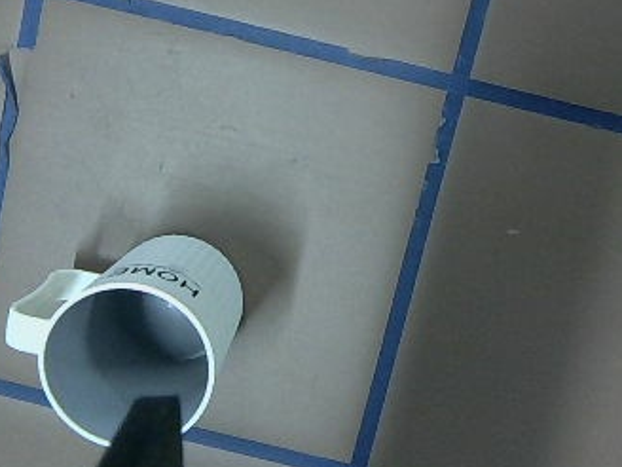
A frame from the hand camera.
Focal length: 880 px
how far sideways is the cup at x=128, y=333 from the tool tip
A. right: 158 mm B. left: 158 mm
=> B
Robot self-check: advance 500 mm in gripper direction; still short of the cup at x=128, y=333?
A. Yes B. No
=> B
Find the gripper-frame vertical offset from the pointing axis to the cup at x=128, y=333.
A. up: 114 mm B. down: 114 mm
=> B
